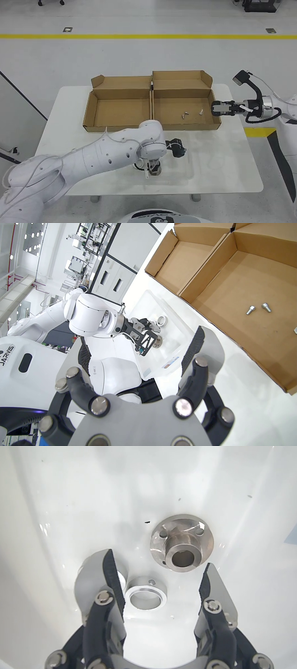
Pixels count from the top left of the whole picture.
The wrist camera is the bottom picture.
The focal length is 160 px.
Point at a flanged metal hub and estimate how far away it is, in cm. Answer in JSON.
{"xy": [181, 542], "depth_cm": 12.3}
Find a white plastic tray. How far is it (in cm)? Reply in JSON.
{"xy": [51, 488], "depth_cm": 11.6}
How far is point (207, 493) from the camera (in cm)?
11.9
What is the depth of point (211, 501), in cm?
12.3
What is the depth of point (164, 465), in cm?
10.7
